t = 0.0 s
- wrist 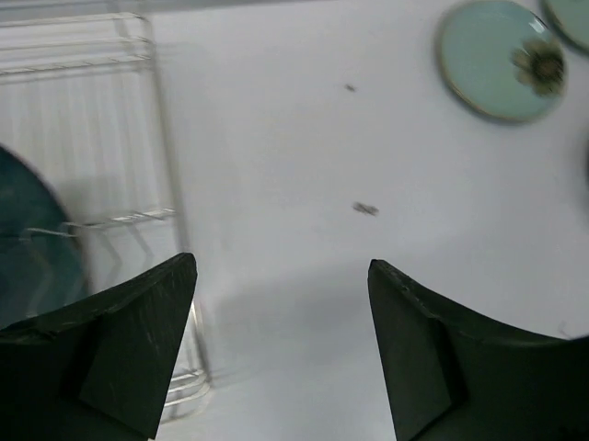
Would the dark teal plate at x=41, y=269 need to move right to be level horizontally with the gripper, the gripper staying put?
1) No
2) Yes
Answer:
2
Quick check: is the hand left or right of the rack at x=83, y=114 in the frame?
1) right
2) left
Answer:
1
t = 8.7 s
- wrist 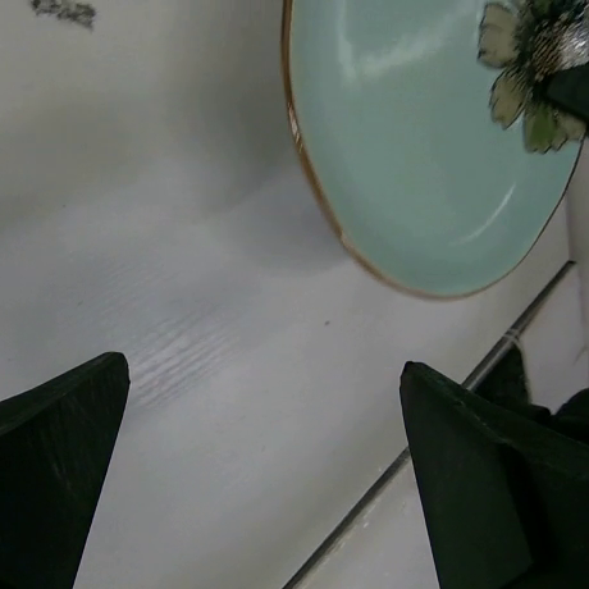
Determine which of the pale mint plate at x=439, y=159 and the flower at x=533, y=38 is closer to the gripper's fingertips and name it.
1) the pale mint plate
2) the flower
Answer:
1
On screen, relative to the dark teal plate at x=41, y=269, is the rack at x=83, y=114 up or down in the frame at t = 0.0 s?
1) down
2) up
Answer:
2
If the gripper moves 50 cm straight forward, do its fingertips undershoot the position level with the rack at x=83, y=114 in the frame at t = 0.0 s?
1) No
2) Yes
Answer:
1
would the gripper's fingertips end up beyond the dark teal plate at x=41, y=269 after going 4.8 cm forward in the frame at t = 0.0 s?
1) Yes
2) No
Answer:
2
